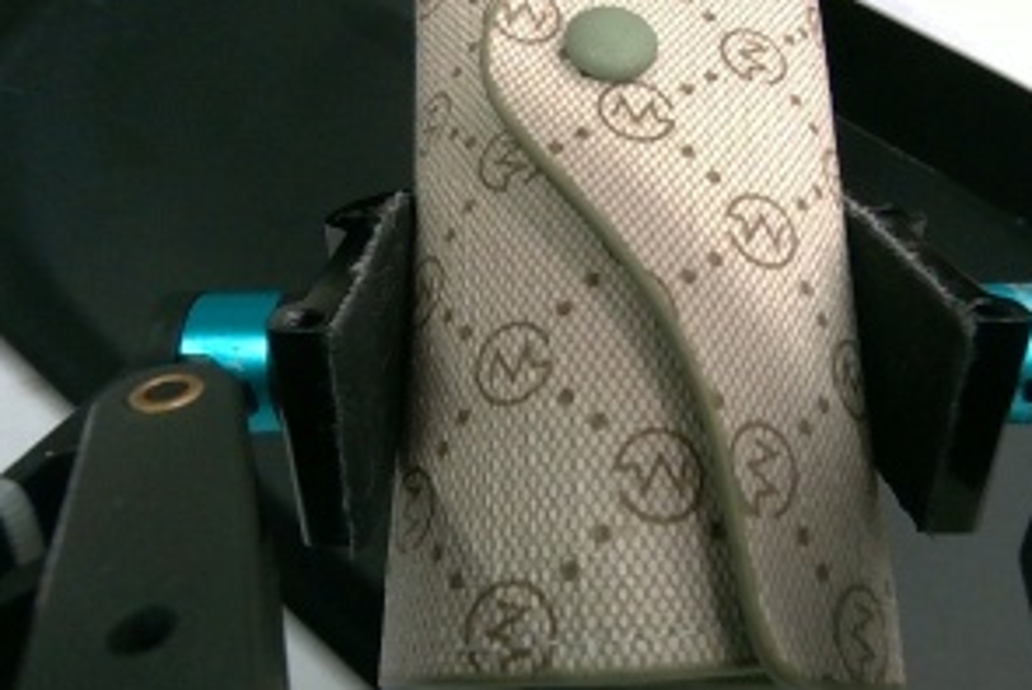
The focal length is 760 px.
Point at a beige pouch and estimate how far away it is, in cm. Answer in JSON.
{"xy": [641, 541], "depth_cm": 7.4}
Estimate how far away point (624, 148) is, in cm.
8.5
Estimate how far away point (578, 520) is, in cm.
7.6
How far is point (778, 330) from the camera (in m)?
0.08
